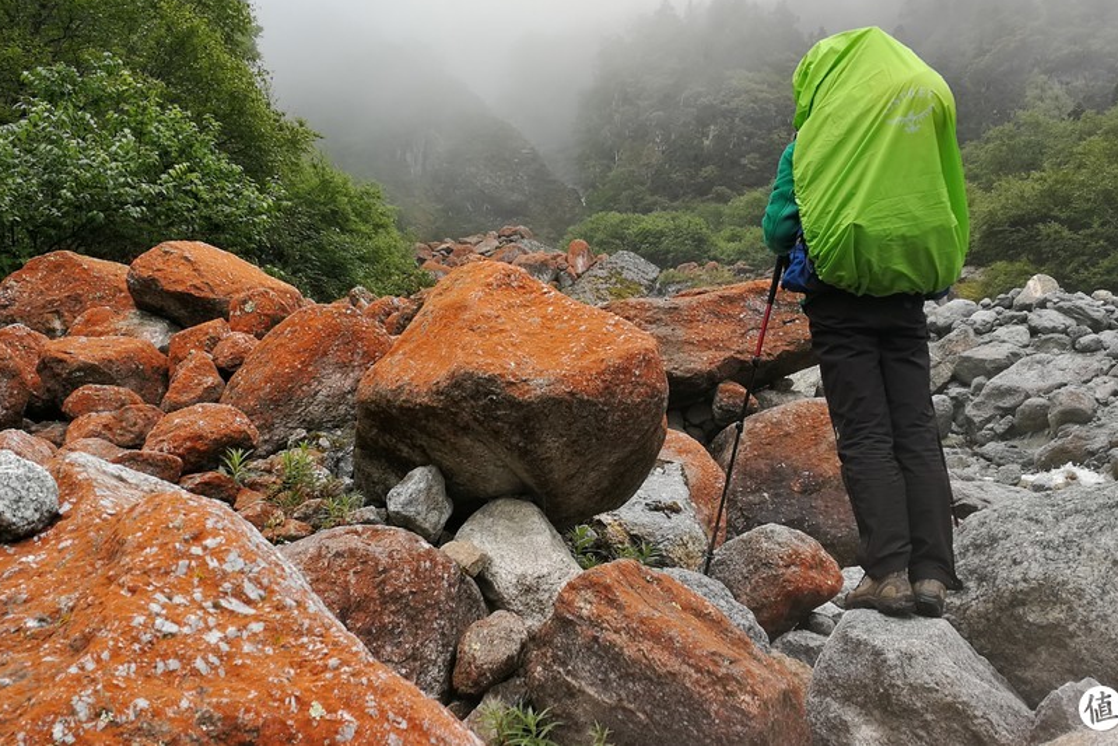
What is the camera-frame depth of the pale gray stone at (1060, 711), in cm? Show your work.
Edges: (1031, 745), (1097, 680)
Real span across the view ≈ 30.3 cm
Span in the image = √((1097 − 1031)² + (745 − 680)²) = 93 px
Focal length ≈ 820 px
Depth = focal length × real span ÷ span in the image = 820 × 30.3 ÷ 93 = 267.2 cm
